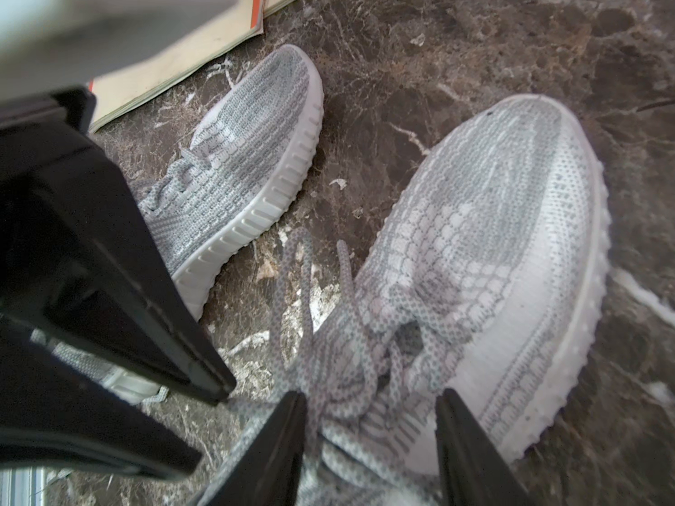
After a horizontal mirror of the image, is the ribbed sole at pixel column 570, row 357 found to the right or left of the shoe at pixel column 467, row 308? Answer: Left.
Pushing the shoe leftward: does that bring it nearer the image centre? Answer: Yes.
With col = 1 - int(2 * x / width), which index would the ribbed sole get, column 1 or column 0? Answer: Column 0.
